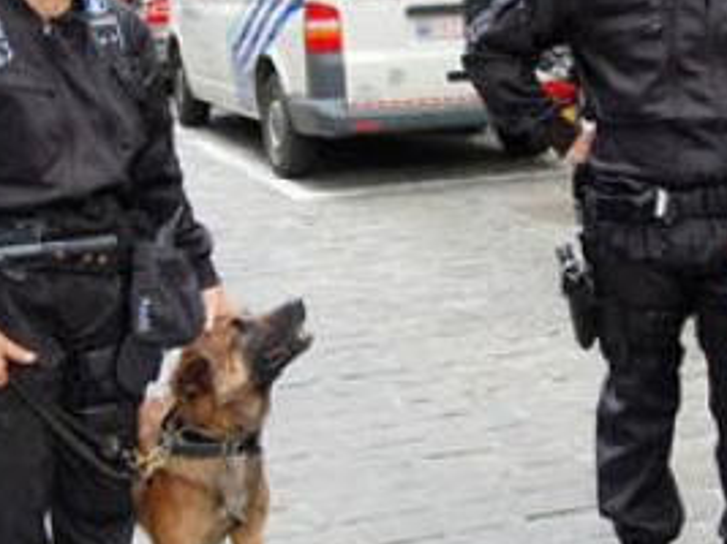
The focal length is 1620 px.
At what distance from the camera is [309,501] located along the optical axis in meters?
5.08

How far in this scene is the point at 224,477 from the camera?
141 inches

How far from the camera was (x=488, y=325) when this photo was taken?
7.31m

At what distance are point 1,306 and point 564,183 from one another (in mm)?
8064

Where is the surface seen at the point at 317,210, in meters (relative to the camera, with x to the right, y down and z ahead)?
(-0.29, -0.39, 10.42)

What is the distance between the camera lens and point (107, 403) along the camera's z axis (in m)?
3.30

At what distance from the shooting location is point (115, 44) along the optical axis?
3.21 m

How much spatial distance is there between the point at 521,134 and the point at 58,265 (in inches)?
46.6

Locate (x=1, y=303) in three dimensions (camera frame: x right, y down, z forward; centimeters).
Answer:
(-68, 6, 312)

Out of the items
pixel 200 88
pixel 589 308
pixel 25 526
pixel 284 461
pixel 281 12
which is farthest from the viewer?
pixel 200 88

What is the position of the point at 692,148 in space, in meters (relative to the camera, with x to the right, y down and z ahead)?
(0.72, -0.27, 3.53)

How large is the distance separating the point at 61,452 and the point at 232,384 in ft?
1.30

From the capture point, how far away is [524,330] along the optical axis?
720 centimetres

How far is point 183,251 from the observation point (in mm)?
3419

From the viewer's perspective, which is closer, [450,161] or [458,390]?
[458,390]

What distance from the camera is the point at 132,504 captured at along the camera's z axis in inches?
139

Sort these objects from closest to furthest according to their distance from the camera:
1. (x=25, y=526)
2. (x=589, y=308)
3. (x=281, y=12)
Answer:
(x=25, y=526), (x=589, y=308), (x=281, y=12)

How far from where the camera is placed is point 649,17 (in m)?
3.50

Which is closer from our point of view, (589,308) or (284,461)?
(589,308)

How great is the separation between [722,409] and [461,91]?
752cm

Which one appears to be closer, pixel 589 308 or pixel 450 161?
pixel 589 308

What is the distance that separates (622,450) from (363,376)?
9.10 feet

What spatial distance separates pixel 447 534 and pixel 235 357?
1.47 meters
